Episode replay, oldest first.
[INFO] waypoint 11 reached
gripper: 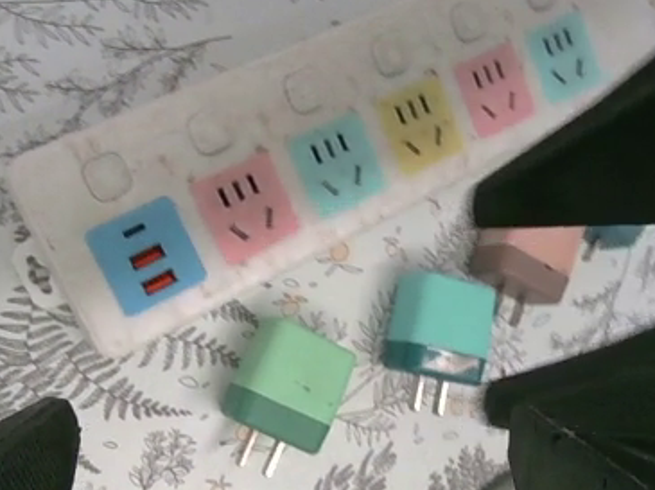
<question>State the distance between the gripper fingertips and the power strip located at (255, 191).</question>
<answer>13.8 cm</answer>
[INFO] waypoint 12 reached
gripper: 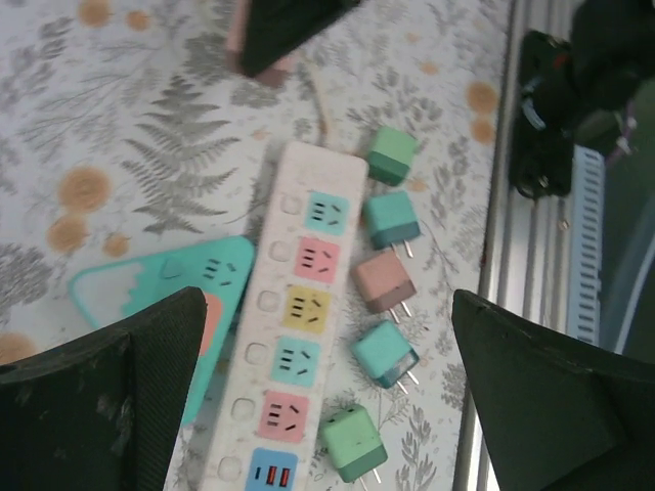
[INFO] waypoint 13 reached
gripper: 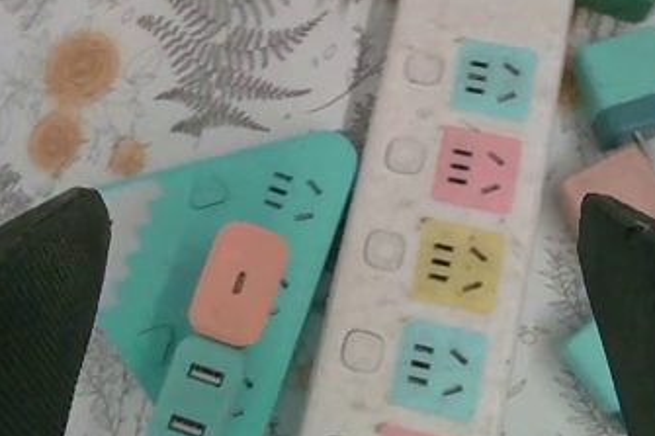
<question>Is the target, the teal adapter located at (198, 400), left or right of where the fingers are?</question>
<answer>left</answer>
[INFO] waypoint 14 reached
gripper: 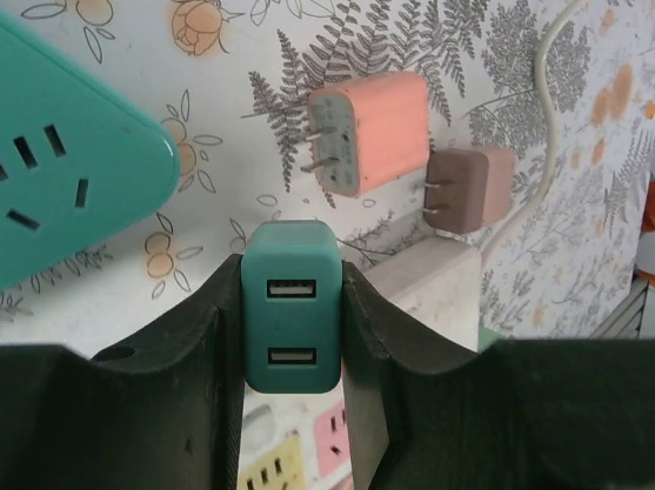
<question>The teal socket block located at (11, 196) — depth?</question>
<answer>9.7 cm</answer>
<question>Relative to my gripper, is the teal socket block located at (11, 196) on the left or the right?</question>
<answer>left</answer>
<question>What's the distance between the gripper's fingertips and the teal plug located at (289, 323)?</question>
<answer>3.3 cm</answer>
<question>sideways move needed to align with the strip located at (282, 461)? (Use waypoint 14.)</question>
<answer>0.3 cm to the left</answer>
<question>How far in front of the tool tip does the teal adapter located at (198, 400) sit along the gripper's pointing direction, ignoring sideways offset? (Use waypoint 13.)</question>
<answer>1.2 cm</answer>
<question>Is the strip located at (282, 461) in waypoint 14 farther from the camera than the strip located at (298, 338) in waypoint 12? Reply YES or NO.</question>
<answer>NO</answer>
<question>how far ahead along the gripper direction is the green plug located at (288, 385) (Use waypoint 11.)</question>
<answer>8.1 cm</answer>
